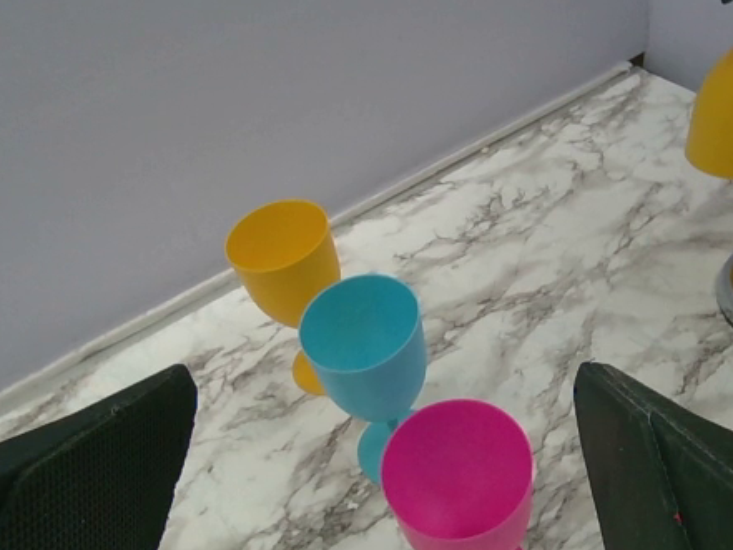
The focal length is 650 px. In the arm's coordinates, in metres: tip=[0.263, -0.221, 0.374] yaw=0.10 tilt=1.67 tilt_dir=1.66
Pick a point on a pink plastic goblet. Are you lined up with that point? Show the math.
Pink plastic goblet: pixel (456, 464)
Going straight down, the gripper lands: below the picture
Gap right in the picture ≈ -0.004 m
Gap up in the picture ≈ 0.121 m
Picture right, in the arm's axes = (cos(yaw), sin(yaw)) = (cos(0.10), sin(0.10)) = (0.995, 0.100)
Picture up, in the arm's axes = (-sin(yaw), cos(yaw)) = (-0.100, 0.995)
Move = gap right × picture right + gap up × picture up = -0.004 × (0.995, 0.100) + 0.121 × (-0.100, 0.995) = (-0.016, 0.120) m
New position = tip + move = (0.263, -0.221) + (-0.016, 0.120) = (0.247, -0.101) m
Distance to move = √((-0.016)² + 0.120²) = 0.121 m
Lined up (within 0.02 m)? 0.121 ≥ 0.02, so no
